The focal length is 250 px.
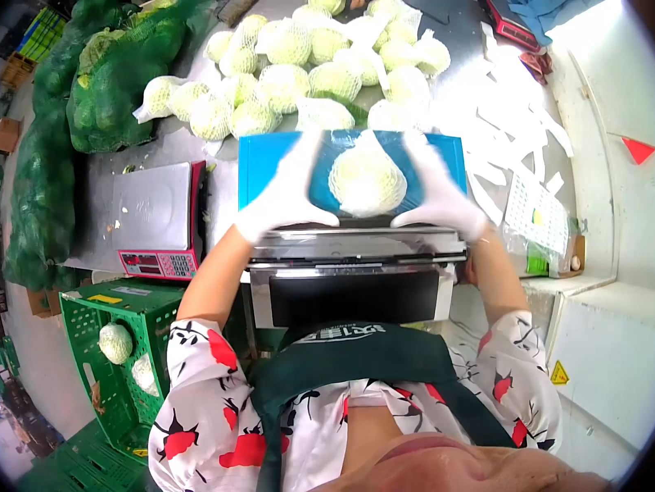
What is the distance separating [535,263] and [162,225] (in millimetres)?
1126

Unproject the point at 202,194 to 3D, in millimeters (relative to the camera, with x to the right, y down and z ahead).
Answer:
(-345, -142, 628)

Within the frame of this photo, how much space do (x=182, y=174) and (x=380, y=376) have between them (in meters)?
0.592

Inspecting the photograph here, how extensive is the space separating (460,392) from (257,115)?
25.15 inches

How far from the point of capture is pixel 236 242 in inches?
13.27

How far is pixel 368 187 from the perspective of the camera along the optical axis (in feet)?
1.215

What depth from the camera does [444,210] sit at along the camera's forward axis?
13.46 inches

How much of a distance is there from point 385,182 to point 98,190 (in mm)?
965

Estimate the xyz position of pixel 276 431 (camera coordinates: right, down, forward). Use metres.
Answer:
(-0.046, 0.175, 0.187)

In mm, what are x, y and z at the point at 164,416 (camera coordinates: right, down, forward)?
(-151, 162, 159)

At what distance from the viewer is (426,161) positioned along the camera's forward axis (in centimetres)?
36.1

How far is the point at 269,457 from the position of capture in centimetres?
15.7

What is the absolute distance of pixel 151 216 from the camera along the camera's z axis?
527 mm

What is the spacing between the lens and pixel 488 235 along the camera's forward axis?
0.331 metres

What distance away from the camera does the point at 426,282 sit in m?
0.558

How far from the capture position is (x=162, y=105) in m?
0.537

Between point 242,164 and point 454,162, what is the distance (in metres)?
0.446

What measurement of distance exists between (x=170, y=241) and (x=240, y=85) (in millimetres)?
432
